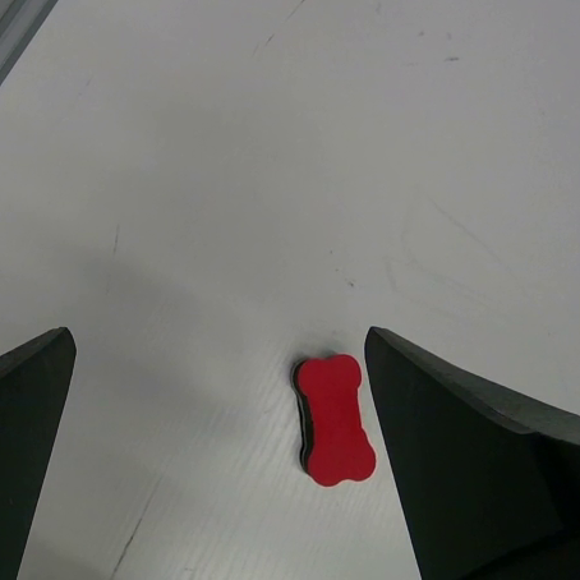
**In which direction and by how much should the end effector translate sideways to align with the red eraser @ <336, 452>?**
6.6 cm to the right or so.

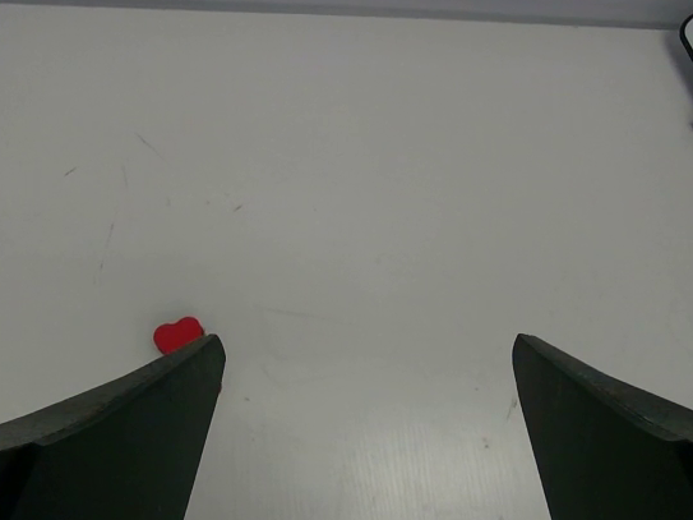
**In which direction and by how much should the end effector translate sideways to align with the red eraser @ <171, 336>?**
16.3 cm to the left or so.

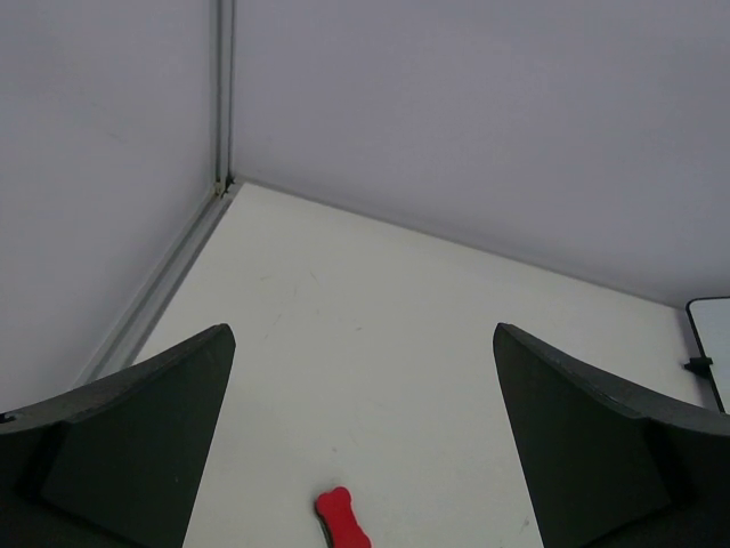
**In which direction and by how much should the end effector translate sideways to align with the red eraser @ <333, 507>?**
3.4 cm to the left or so.

